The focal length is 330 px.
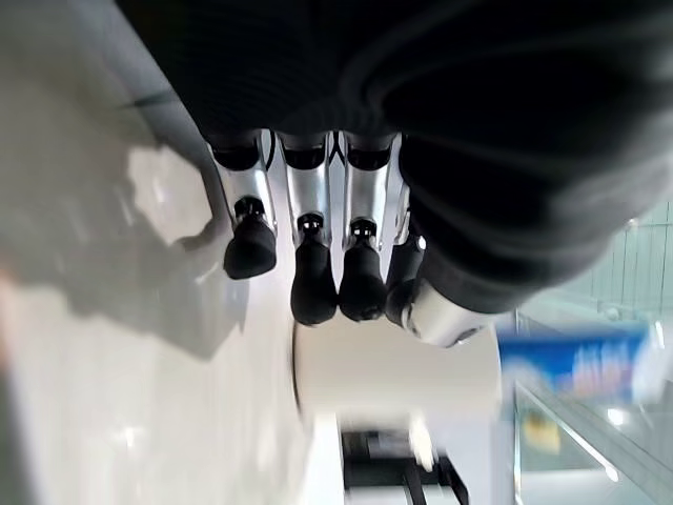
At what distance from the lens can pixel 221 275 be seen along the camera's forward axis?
131mm

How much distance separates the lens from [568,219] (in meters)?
0.053

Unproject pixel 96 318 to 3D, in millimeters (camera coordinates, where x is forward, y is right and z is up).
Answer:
(74, -56, -10)

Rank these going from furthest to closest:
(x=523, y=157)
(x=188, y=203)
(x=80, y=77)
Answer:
(x=188, y=203) > (x=80, y=77) > (x=523, y=157)

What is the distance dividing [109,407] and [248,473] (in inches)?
3.83

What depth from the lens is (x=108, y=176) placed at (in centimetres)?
7.8

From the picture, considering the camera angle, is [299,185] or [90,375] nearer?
[90,375]

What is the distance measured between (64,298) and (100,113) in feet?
0.141

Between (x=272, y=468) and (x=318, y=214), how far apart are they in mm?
142

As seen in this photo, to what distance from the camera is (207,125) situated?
3.15 inches

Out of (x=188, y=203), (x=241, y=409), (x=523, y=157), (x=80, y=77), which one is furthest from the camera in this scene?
(x=241, y=409)

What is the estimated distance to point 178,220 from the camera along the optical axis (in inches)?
4.09

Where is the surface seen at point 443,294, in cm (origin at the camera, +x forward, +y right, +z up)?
(8.6, 2.7, -0.5)

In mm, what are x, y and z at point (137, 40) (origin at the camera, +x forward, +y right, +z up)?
(86, -54, 62)

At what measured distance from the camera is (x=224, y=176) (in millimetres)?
114

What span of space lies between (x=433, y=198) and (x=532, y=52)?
0.027 m

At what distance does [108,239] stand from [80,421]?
0.040m

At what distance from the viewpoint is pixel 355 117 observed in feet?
0.215

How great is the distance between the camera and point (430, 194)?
0.064m

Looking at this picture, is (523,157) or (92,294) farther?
(92,294)

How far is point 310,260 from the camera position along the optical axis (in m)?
0.137

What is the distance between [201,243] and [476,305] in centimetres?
9.3
